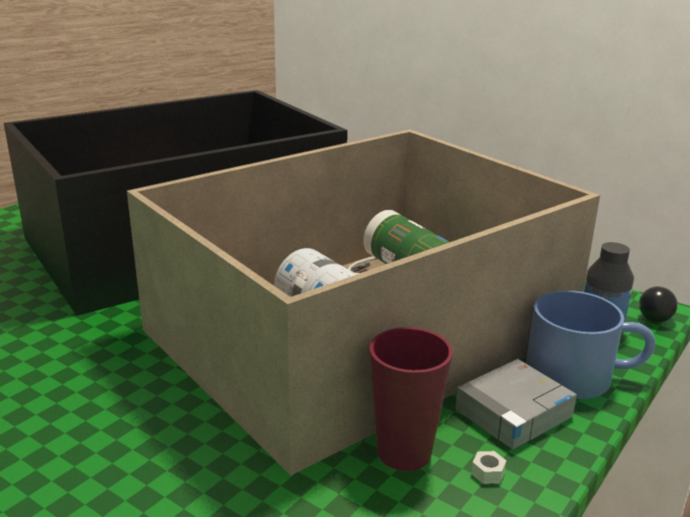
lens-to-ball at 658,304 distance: 0.88m.
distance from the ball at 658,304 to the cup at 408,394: 0.41m.
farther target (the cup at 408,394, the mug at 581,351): The mug.
